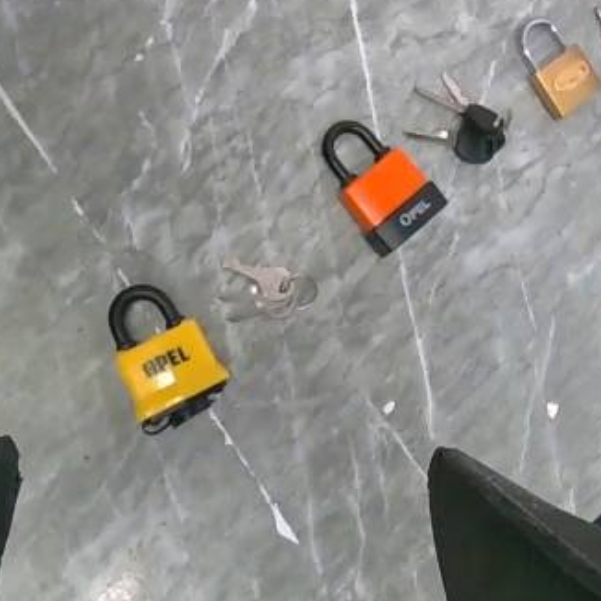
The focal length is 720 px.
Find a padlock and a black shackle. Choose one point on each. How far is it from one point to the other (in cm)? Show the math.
Padlock: pixel (174, 378), depth ≈ 34.0 cm
Black shackle: pixel (133, 295), depth ≈ 36.1 cm
Difference in the image plane ≈ 4.7 cm
Depth difference = 36.1 - 34.0 = 2.1 cm
Distance = √(difference in the image plane² + depth difference²) = √(4.7² + 2.1²) = 5.1 cm
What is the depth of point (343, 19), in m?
0.40
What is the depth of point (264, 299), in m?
0.38
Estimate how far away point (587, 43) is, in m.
0.44
